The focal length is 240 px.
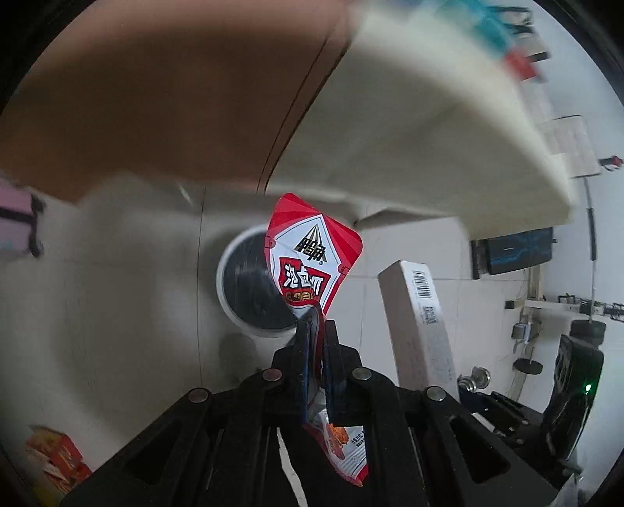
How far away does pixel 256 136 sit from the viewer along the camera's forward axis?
15.4cm

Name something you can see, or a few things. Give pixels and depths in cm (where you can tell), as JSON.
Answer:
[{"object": "round white trash bin", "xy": [249, 296]}, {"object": "red carton", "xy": [54, 460]}, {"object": "brown cloth", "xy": [156, 89], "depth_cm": 8.4}]

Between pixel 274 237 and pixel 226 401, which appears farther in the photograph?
pixel 274 237

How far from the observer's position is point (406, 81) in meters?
0.10

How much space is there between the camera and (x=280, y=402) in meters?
0.07

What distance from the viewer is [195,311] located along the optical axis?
1.971ft

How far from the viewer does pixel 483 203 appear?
254 millimetres

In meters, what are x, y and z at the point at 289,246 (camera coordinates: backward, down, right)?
(-0.126, -0.010, -0.013)

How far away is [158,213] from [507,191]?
0.76 metres

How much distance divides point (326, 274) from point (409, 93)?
11.6cm

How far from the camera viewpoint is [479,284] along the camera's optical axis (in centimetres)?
101.4

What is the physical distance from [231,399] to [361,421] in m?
0.04

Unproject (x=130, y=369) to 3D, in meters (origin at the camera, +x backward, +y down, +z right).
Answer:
(-0.528, 0.327, -0.573)

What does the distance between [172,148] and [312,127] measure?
0.12 metres

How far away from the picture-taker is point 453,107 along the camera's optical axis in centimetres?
10.9

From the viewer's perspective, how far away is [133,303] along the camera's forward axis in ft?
1.77

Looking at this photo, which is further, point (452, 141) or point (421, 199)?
point (421, 199)
